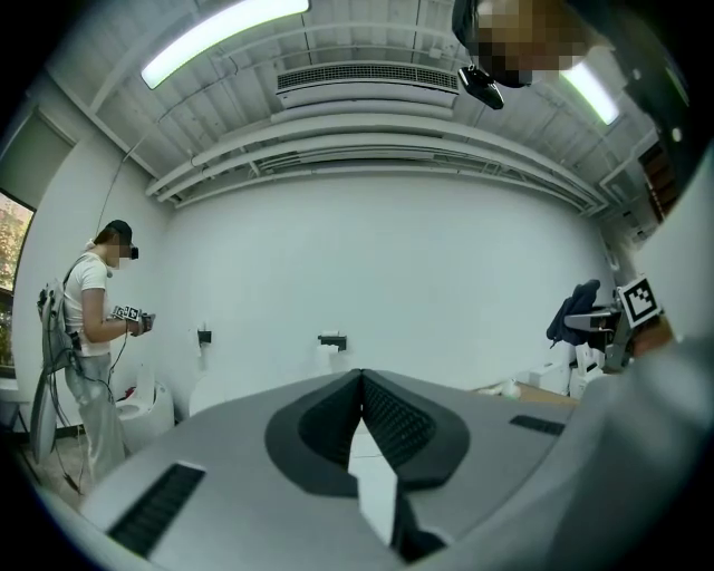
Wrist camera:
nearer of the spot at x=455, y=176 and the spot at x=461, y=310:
the spot at x=461, y=310
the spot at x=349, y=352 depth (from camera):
103.2 cm
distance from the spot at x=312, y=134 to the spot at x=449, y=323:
173.0 cm
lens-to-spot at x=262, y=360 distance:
103.2 cm
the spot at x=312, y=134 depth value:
101.4 cm
